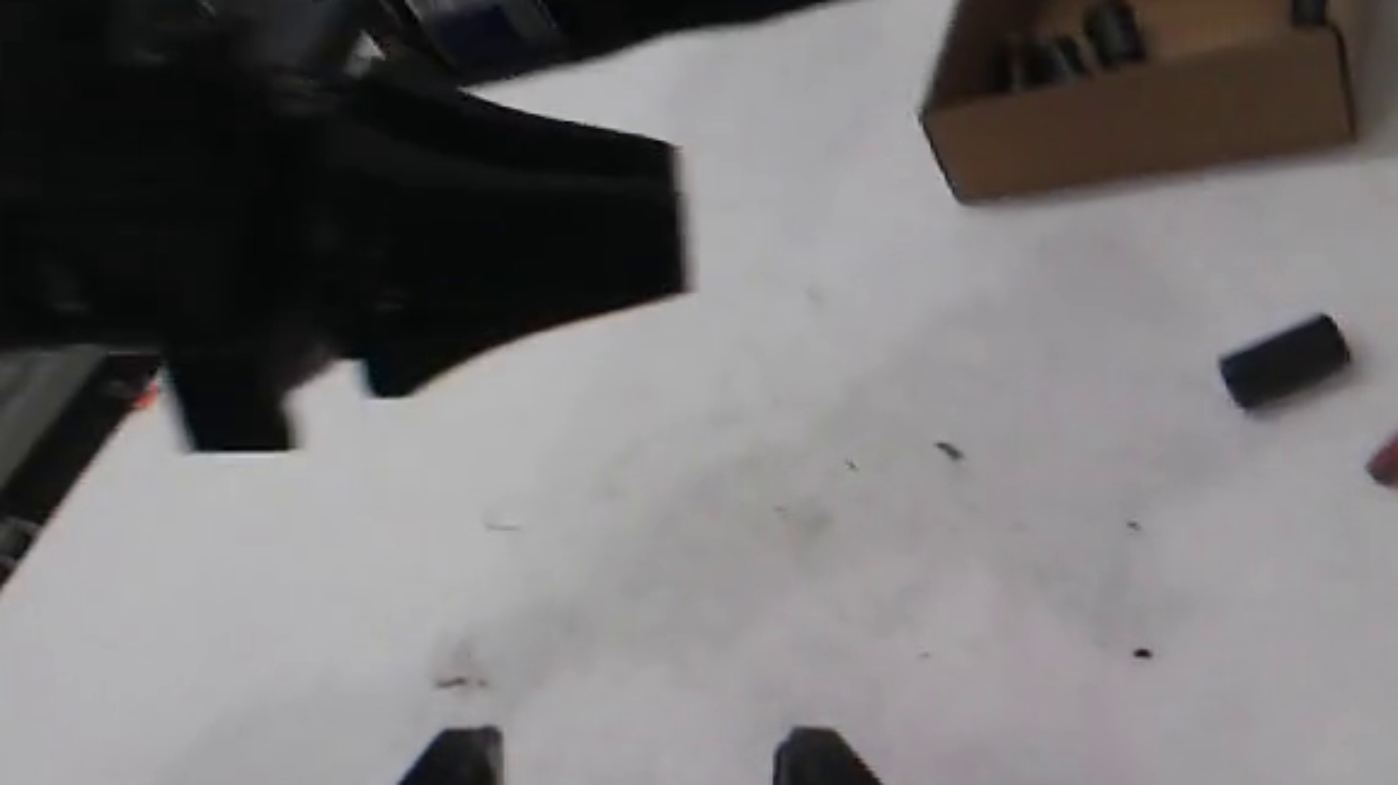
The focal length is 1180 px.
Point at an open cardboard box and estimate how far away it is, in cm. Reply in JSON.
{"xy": [1144, 73], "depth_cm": 45.0}
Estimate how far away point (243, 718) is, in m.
0.586
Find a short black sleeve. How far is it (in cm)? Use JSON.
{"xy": [1282, 359], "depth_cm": 38.6}
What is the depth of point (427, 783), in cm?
10.2
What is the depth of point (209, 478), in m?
0.758
